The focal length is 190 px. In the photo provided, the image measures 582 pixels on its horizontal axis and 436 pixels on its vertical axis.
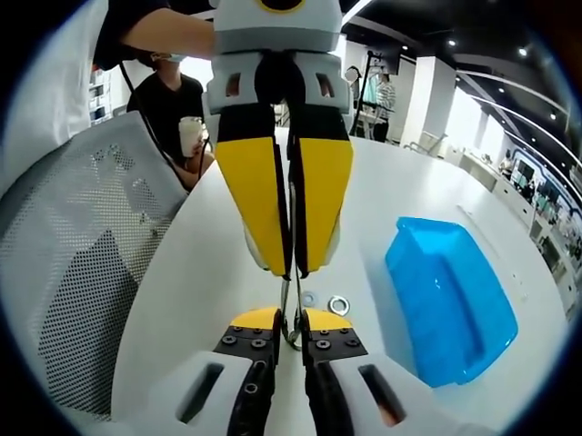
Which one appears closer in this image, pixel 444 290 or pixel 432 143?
pixel 444 290

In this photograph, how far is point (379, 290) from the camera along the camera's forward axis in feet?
0.547

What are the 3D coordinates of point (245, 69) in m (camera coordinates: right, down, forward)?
(-0.026, -0.084, 0.077)

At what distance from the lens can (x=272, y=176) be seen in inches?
2.46

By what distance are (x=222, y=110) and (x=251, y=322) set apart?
0.103 meters

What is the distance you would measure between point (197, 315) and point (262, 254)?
0.381 feet

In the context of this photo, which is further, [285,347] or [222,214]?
[222,214]

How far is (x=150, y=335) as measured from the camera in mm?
103

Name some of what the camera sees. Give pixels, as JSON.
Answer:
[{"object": "chair", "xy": [83, 236]}, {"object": "container", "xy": [450, 301]}, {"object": "seated person", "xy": [177, 104]}]

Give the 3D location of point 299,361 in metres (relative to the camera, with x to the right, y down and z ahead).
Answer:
(0.005, 0.100, 0.112)

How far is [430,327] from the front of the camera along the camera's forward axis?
0.341ft

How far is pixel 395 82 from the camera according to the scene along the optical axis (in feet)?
9.272

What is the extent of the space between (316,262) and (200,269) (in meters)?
0.145

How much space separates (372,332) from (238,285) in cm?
12.3

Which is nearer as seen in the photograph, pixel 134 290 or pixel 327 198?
pixel 327 198

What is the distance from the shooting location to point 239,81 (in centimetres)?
7.4

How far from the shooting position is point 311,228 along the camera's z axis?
0.061 metres

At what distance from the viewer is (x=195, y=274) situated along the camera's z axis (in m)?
0.159
